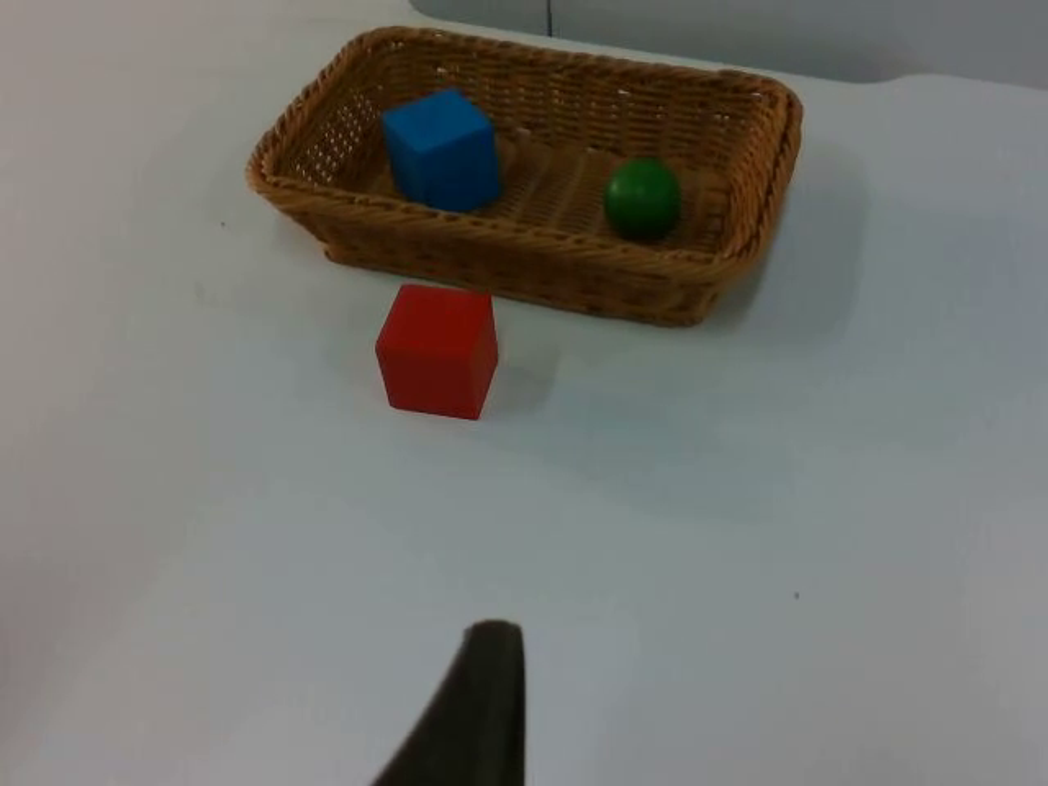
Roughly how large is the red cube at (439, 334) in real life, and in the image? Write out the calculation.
True size ≈ 6.5 cm
Edge pixels: (428, 413), (446, 288)
Size in pixels = sqrt((446 - 428)^2 + (413 - 288)^2) = 126 px
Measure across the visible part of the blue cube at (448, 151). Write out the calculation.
True size ≈ 6.4 cm
Edge pixels: (391, 166), (493, 141)
Size in pixels = sqrt((493 - 391)^2 + (166 - 141)^2) = 105 px
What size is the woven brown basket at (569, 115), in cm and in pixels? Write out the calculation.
True size ≈ 29.4 cm
Edge pixels: (264, 136), (778, 209)
Size in pixels = sqrt((778 - 264)^2 + (209 - 136)^2) = 519 px
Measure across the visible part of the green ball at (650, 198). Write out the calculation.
True size ≈ 4.2 cm
Edge pixels: (605, 198), (680, 198)
Size in pixels = 680 - 605 = 75 px
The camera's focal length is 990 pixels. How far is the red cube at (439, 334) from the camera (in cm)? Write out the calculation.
Distance from the camera = focal length * true size / size in pixels = 990 * 6.5 / 126 = 51.1 cm
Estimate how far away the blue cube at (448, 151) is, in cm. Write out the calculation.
Distance from the camera = focal length * true size / size in pixels = 990 * 6.4 / 105 = 60.3 cm
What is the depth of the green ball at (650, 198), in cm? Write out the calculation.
Distance from the camera = focal length * true size / size in pixels = 990 * 4.2 / 75 = 55.4 cm
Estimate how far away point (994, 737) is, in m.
0.40
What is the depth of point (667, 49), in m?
0.77
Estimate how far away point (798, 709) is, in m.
0.41
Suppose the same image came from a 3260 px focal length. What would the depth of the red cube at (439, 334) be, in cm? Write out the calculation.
Distance from the camera = focal length * true size / size in pixels = 3260 * 6.5 / 126 = 168.2 cm
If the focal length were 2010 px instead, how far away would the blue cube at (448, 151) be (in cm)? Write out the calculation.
Distance from the camera = focal length * true size / size in pixels = 2010 * 6.4 / 105 = 122.5 cm
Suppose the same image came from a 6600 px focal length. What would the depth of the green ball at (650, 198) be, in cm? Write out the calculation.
Distance from the camera = focal length * true size / size in pixels = 6600 * 4.2 / 75 = 369.6 cm
